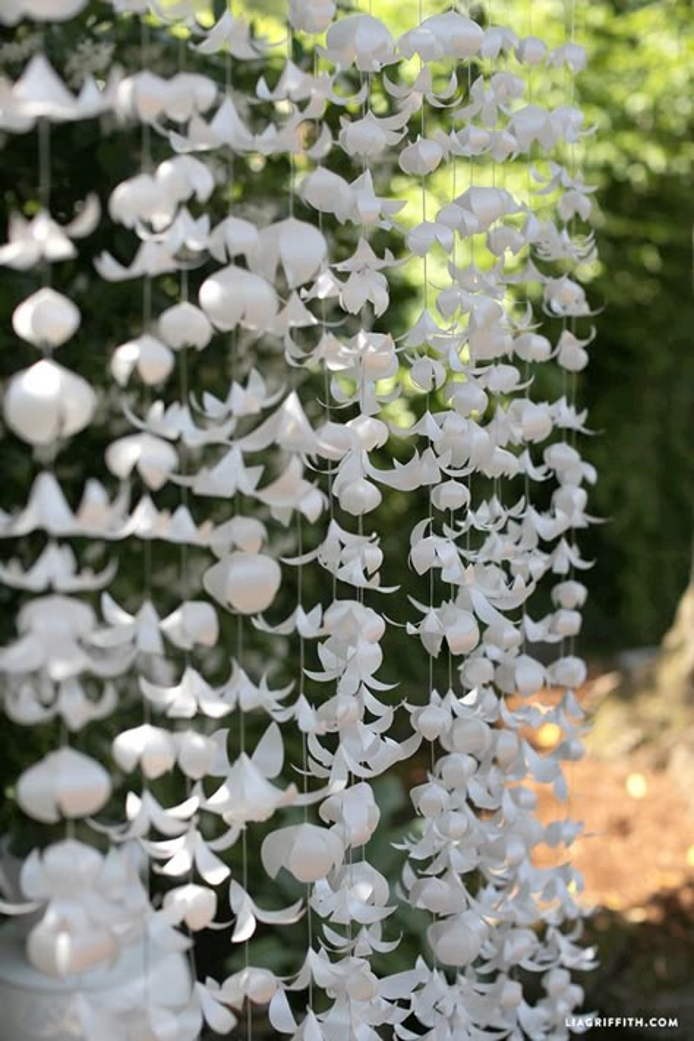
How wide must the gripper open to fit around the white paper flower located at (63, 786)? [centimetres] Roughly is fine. 6
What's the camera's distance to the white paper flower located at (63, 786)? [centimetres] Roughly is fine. 112
